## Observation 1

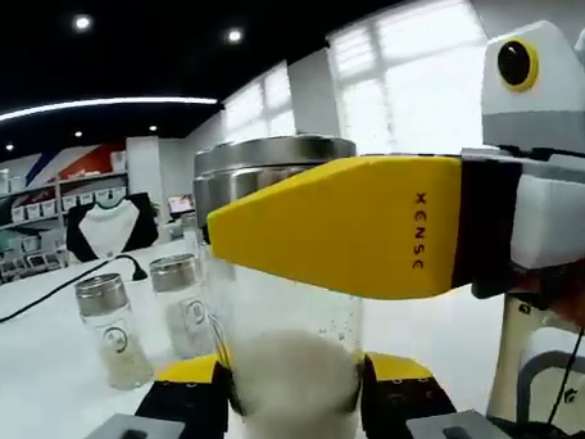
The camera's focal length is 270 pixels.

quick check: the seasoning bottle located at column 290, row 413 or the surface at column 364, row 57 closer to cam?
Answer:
The seasoning bottle located at column 290, row 413
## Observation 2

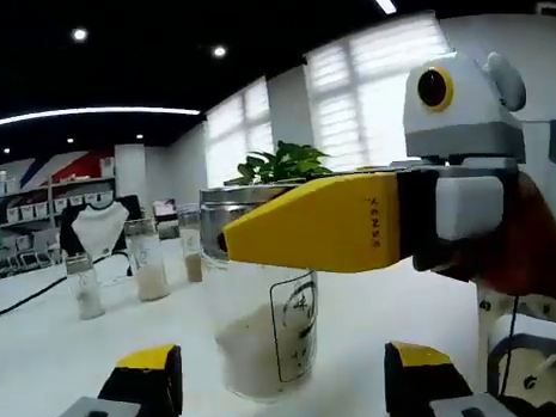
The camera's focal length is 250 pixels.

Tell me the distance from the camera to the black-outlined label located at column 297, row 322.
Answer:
Roughly 0.08 m
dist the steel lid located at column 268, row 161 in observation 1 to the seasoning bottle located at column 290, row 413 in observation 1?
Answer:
Roughly 0.08 m
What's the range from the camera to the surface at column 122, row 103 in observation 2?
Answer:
Roughly 3.47 m
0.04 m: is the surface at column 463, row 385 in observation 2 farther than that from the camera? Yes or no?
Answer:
Yes
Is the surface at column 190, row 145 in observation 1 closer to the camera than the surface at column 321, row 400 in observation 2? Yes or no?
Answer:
No
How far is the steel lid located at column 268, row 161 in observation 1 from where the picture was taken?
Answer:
Roughly 0.06 m
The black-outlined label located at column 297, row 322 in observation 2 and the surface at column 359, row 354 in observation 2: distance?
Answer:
Roughly 0.12 m
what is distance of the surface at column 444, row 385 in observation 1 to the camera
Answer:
Roughly 0.13 m
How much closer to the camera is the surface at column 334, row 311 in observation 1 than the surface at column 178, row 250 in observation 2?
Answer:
0.73 m
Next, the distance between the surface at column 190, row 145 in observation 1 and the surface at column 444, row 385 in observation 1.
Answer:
Roughly 5.85 m
